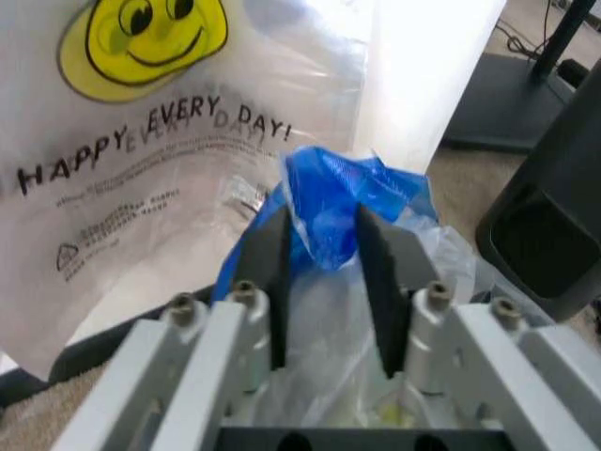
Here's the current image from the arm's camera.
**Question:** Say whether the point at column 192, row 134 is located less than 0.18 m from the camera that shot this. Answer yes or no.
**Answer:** No

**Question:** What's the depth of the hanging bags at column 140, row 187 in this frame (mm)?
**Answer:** Looks like 256 mm.

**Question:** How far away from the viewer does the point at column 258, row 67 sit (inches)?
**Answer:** It's roughly 9.3 in from the lens.

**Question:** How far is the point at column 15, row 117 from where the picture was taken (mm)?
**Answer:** Close to 166 mm.

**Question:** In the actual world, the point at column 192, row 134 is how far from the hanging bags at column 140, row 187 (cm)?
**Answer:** It comes to 5.5 cm.

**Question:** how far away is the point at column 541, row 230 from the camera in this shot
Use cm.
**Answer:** 58.7 cm.

